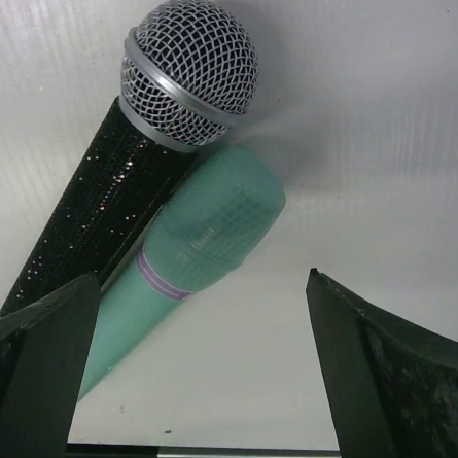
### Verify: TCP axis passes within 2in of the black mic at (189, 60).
no

